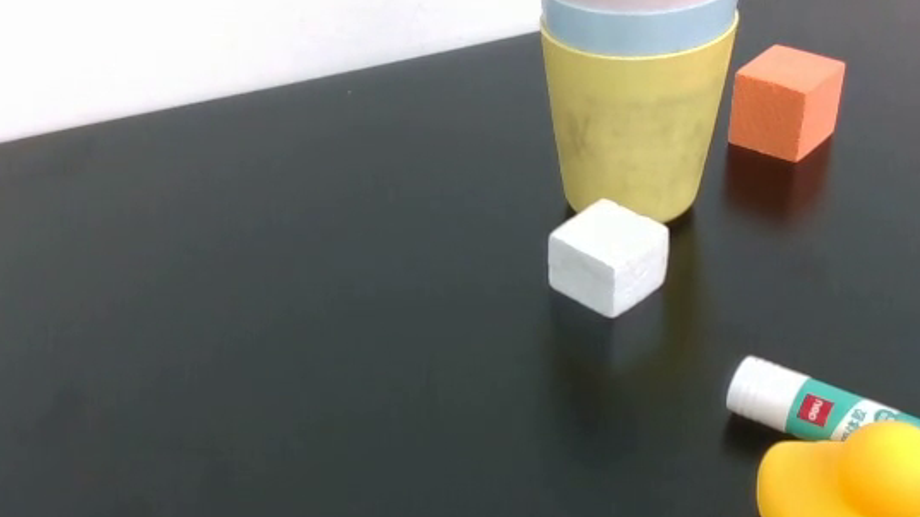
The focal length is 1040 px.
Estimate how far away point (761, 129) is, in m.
0.496
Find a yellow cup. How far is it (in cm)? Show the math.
Position in the image: (634, 118)
Edges: (554, 128), (717, 118)
Span in the image = sqrt((717 - 554)^2 + (128 - 118)^2) = 163 px
Actual span: about 6.8 cm
Distance = focal length * actual span / span in the image = 1040 * 6.8 / 163 = 43.4 cm
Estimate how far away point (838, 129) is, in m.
0.516
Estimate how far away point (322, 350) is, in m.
0.408
